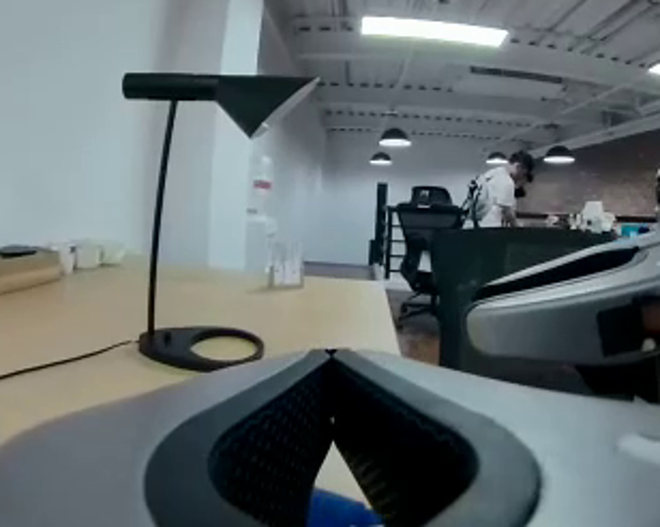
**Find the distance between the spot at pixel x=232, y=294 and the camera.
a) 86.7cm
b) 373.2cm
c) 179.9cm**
a

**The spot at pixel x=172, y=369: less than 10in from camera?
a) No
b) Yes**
a

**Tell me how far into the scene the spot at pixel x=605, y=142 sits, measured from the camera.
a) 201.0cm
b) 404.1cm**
b

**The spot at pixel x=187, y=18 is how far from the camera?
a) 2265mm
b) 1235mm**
b

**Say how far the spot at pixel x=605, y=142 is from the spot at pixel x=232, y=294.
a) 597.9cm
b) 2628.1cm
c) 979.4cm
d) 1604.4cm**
a

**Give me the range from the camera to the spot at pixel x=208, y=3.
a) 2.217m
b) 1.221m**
b

